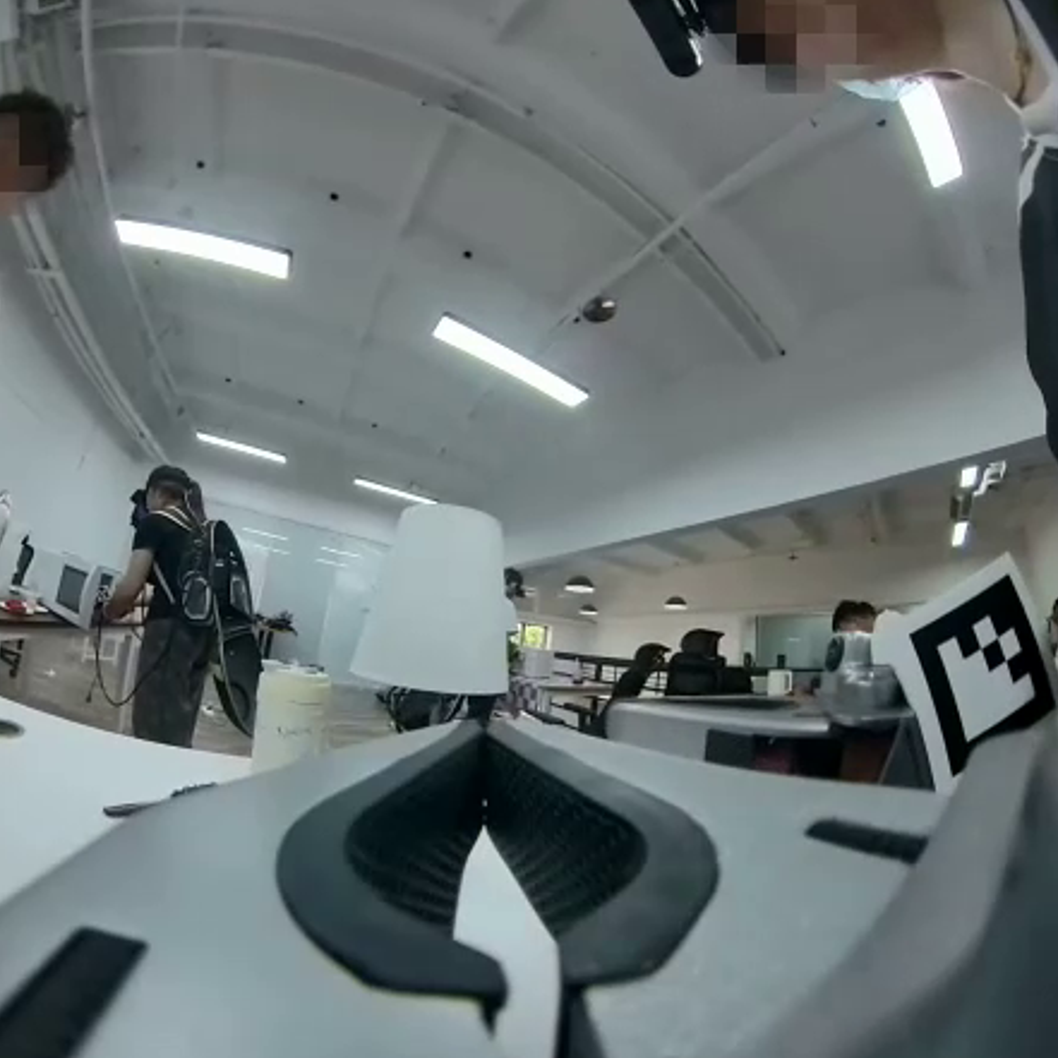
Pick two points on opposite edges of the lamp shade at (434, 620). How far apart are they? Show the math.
Real size ≈ 16.7 cm
Edges: (427, 689), (448, 505)
Size in the image = sqrt((448 - 427)^2 + (689 - 505)^2) = 185 px
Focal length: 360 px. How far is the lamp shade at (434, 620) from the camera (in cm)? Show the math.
Depth = focal length * real size / size in the image = 360 * 16.7 / 185 = 32.5 cm
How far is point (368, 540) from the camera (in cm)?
568.5
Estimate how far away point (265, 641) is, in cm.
430.0
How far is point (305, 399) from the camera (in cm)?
414.0
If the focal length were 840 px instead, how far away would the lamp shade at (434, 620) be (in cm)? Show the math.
Depth = focal length * real size / size in the image = 840 * 16.7 / 185 = 75.8 cm
